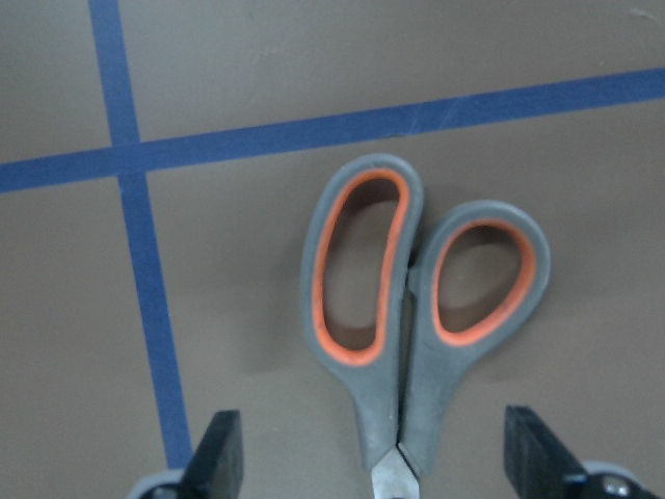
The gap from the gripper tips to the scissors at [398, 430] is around 12 mm.
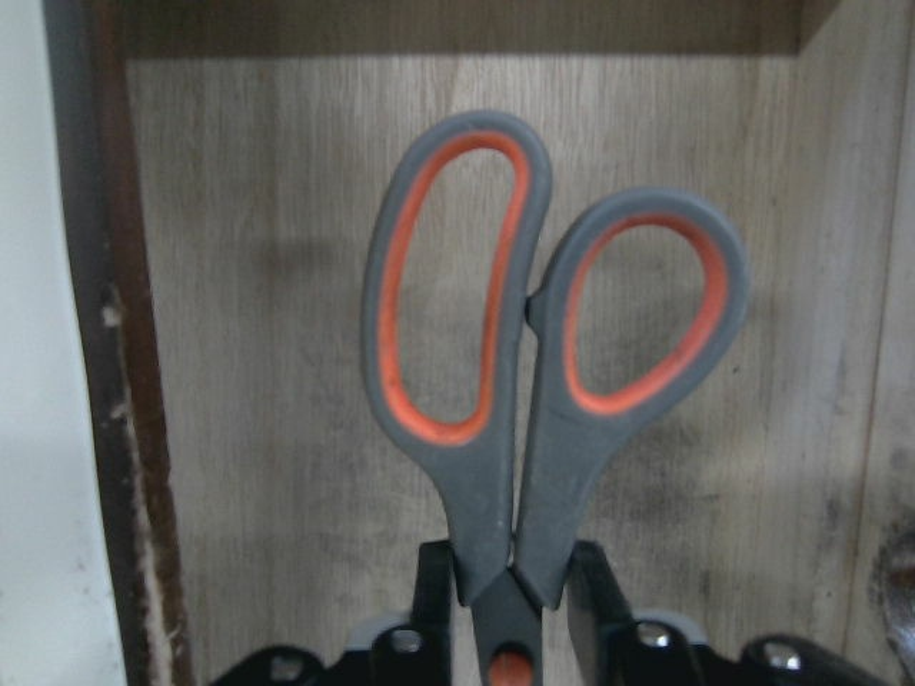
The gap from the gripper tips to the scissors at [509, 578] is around 20 mm.
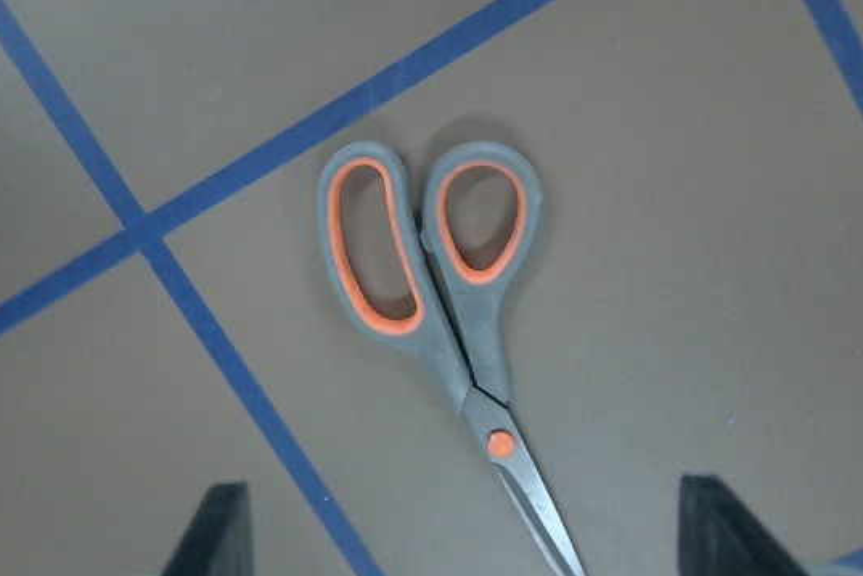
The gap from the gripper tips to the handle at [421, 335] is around 87 mm.
